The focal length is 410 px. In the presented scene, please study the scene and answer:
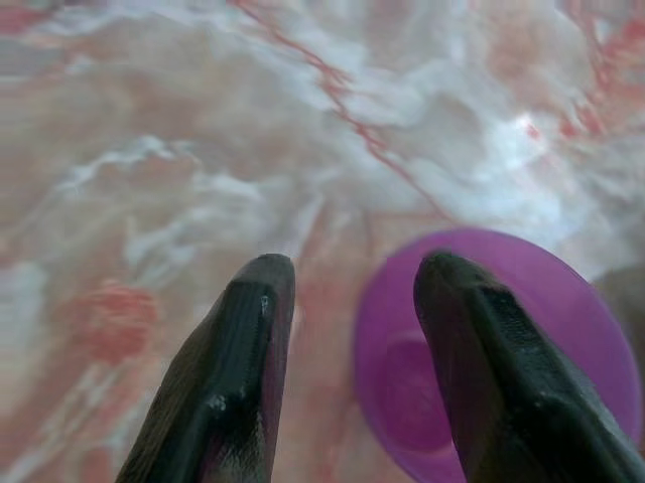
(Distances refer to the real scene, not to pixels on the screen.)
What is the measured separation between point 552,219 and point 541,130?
73mm

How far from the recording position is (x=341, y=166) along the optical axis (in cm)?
25.0

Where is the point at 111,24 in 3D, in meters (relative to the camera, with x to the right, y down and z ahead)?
(-0.166, -0.168, 0.312)

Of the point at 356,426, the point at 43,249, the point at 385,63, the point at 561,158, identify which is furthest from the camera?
the point at 385,63

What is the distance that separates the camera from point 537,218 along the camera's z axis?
0.234 metres

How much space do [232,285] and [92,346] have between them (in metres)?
0.156

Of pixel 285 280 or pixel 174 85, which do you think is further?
pixel 174 85

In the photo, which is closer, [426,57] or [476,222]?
[476,222]

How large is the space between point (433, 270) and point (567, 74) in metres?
0.285

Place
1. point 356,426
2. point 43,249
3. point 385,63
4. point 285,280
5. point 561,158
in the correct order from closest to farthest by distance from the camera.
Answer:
point 285,280 → point 356,426 → point 43,249 → point 561,158 → point 385,63

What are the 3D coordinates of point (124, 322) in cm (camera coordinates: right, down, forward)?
(-9.7, 3.8, 19.6)

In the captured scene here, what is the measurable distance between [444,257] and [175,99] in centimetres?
24.2

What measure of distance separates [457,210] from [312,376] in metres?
0.124

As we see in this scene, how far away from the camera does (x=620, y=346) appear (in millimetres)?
170

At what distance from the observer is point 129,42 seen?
11.87 inches

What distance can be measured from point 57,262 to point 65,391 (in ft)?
0.224

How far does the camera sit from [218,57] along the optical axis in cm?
29.5

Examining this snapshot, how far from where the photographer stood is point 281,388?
80 millimetres

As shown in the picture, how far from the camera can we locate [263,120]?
0.267m

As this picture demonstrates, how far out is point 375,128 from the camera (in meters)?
0.266

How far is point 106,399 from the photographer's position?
179mm

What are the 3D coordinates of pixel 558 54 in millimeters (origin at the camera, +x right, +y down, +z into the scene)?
(175, -143, 308)

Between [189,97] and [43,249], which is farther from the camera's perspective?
[189,97]
